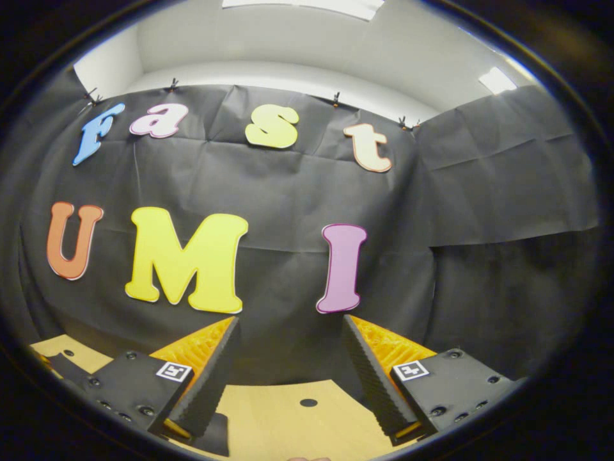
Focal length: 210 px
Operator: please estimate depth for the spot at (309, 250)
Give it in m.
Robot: 0.571m.
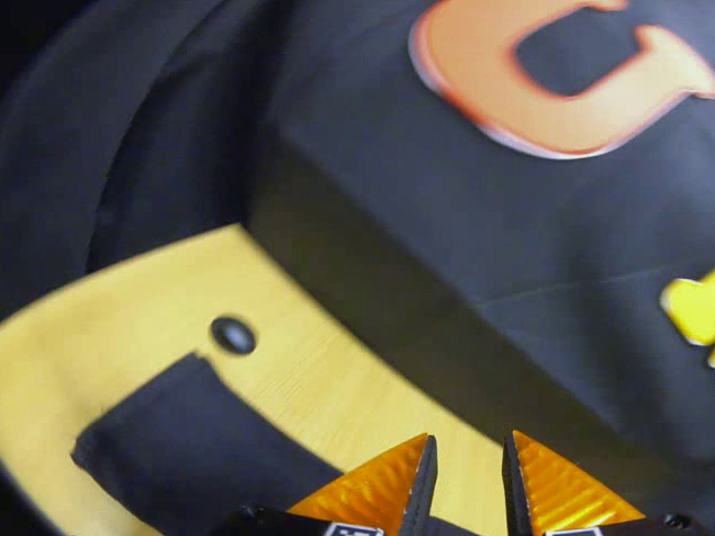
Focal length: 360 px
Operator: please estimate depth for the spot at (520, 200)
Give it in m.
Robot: 0.314m.
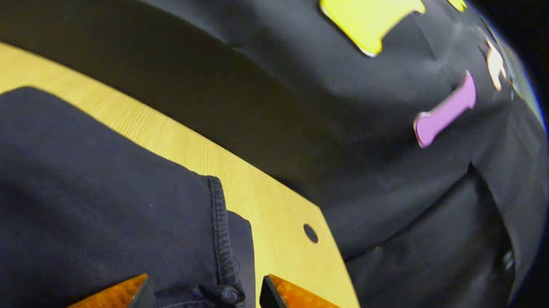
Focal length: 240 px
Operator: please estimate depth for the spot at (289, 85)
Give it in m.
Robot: 0.342m.
